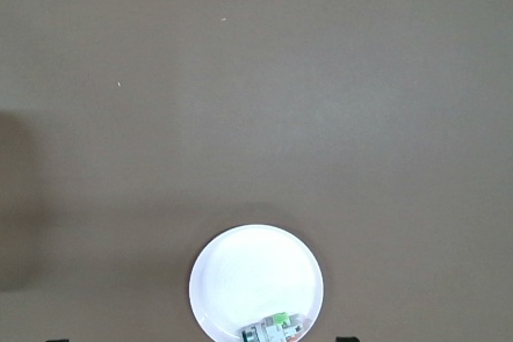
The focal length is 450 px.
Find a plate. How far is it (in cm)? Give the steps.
Position in the image: (257, 271)
Endpoints: (189, 290), (323, 290)
Size in pixels = 323 − 189 = 134 px
Actual size ≈ 18.5 cm
Distance = focal length × actual size / size in pixels = 450 × 18.5 / 134 = 62.1 cm
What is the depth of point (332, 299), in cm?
63.6
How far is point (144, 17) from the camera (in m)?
0.609
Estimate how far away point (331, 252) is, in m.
0.631
